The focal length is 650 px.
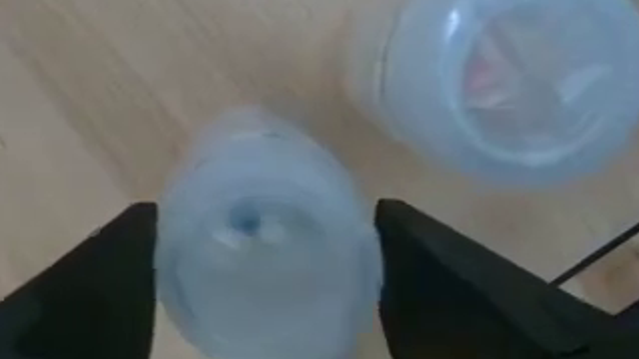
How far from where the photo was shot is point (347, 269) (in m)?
0.096

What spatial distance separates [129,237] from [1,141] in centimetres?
22.9

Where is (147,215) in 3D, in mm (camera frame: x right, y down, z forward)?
(-26, 6, 98)

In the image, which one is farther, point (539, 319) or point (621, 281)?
point (621, 281)

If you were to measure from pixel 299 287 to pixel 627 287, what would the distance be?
0.283 meters

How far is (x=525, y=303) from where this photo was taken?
76 millimetres

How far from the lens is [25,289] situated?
71 millimetres

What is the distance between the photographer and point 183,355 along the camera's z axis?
12.42 inches

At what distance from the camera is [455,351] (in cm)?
8.2

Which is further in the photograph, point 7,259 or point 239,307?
point 7,259

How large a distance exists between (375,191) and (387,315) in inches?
2.14

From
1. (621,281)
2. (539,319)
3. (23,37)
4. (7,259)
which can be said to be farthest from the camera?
(621,281)

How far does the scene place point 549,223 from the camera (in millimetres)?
160

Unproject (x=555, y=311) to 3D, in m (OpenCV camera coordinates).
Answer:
(0.024, 0.014, 0.075)

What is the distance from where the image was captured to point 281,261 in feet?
0.308

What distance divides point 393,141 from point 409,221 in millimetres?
53

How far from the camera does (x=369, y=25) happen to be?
145mm

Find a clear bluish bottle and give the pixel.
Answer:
[267,259]
